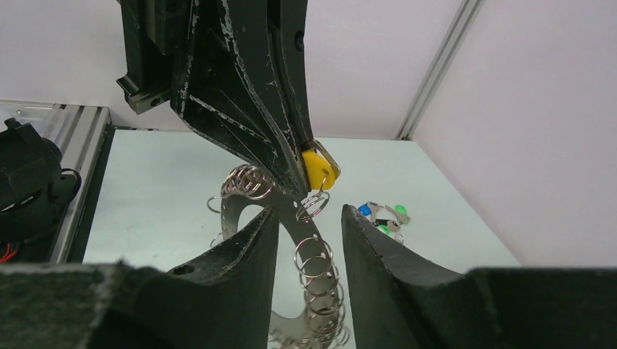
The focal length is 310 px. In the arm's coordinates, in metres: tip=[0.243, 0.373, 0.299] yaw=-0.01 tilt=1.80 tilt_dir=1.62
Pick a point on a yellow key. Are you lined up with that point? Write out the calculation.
Yellow key: pixel (320, 171)
Spot straight below the gripper: below the image
Offset right in the image ≈ 0.002 m
Offset up in the image ≈ 0.017 m
Image right, in the arm's axes = (cos(yaw), sin(yaw)) = (cos(-0.01), sin(-0.01)) = (1.000, -0.010)
Image up, in the arm's axes = (-sin(yaw), cos(yaw)) = (0.010, 1.000)
Move = offset right × image right + offset up × image up = 0.002 × (1.000, -0.010) + 0.017 × (0.010, 1.000) = (0.002, 0.017) m
Goal = tip + move = (0.243, 0.373) + (0.002, 0.017) = (0.245, 0.390) m
Distance to move = √(0.002² + 0.017²) = 0.017 m
Lined up (within 0.02 m)? 0.017 < 0.02, so yes
